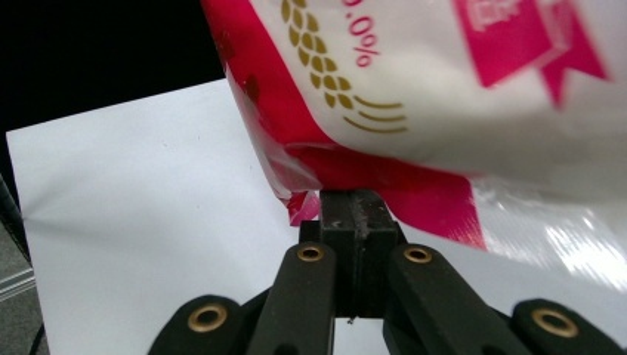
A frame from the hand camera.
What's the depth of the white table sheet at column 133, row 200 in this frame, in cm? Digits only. 24.4
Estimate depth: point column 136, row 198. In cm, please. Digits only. 24.5
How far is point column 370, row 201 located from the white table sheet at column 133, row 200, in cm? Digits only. 21.8
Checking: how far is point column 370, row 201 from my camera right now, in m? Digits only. 0.089
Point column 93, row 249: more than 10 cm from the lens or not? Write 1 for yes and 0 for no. 1
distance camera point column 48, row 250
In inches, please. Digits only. 8.2
